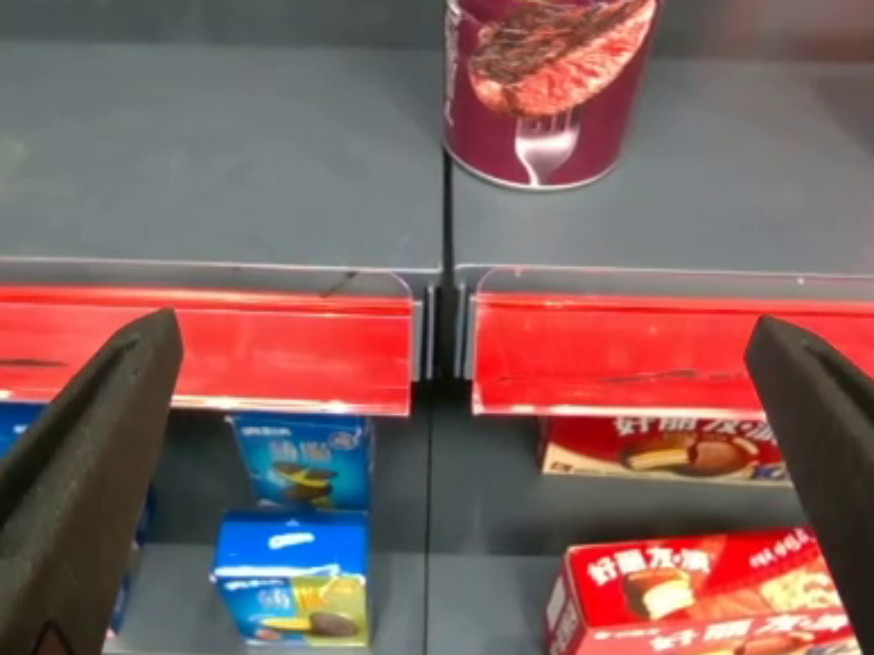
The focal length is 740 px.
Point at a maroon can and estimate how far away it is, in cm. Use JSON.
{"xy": [547, 10], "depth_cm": 20.4}
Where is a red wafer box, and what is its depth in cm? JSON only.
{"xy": [674, 606], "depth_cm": 43.8}
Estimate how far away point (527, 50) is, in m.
0.21
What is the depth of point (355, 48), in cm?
31.3
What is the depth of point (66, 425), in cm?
9.3
